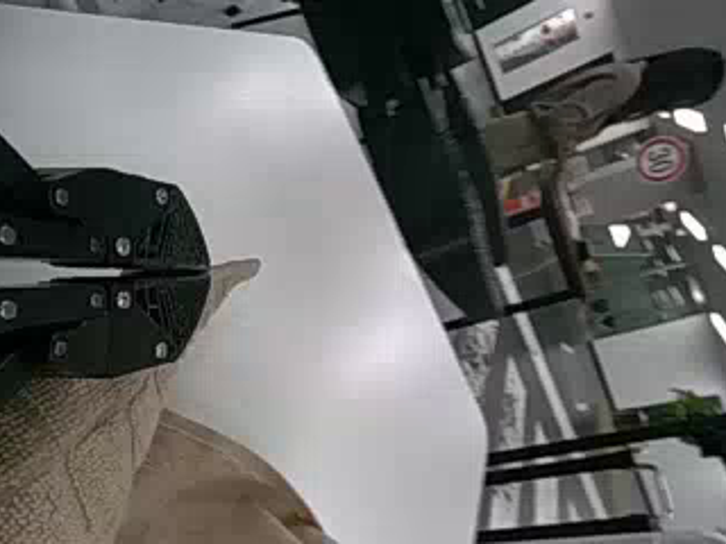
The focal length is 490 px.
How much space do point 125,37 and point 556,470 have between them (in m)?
2.262

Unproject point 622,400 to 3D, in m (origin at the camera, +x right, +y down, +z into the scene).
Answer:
(4.674, 2.311, 8.718)

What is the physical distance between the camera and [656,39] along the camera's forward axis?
515.1 centimetres

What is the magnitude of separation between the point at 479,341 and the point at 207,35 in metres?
3.556

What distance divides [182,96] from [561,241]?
148.9 cm

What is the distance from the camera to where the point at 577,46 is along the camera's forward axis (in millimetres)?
5011

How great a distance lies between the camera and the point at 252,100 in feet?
1.441

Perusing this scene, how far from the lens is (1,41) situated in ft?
0.819

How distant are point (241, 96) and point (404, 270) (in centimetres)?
30.1

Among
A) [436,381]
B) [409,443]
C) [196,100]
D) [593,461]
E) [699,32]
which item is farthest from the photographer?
[699,32]

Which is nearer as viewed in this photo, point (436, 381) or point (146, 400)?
point (146, 400)

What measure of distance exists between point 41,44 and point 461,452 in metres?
0.566

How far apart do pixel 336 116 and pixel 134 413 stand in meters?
0.446

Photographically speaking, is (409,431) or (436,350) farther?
(436,350)

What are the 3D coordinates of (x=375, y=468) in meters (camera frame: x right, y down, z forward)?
(0.011, 0.170, 0.426)

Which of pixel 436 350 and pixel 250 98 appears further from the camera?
pixel 436 350

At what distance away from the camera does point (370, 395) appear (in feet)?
1.499

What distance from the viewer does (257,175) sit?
40.7cm

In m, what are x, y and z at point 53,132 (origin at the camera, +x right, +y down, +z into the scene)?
(-0.162, -0.073, 0.259)

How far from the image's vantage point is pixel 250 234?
0.377m

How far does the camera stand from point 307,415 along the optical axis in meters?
0.368

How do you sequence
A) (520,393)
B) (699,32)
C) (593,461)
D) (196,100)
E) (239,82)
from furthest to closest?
1. (699,32)
2. (520,393)
3. (593,461)
4. (239,82)
5. (196,100)

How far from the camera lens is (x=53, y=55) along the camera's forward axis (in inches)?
10.76
